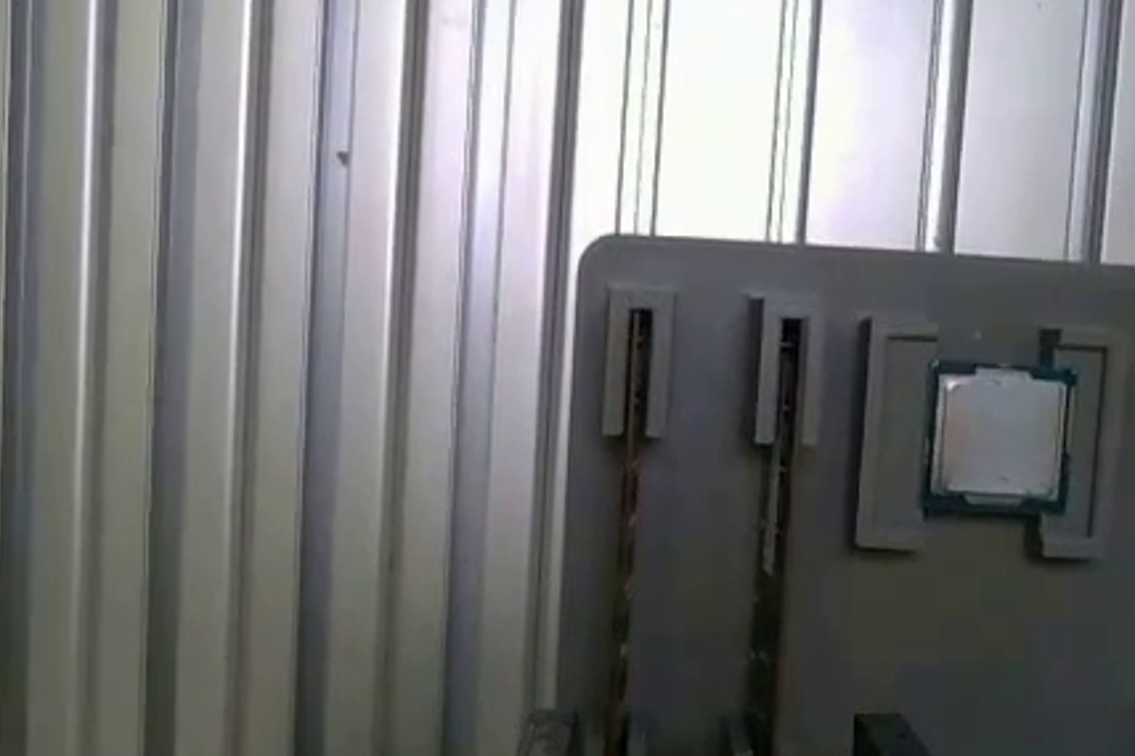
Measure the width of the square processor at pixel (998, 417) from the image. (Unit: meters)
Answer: 0.034
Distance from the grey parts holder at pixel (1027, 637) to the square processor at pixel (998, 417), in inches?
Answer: 2.4
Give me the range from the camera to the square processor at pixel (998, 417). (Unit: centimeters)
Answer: 25.7
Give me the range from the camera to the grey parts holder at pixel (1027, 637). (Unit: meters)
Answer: 0.273
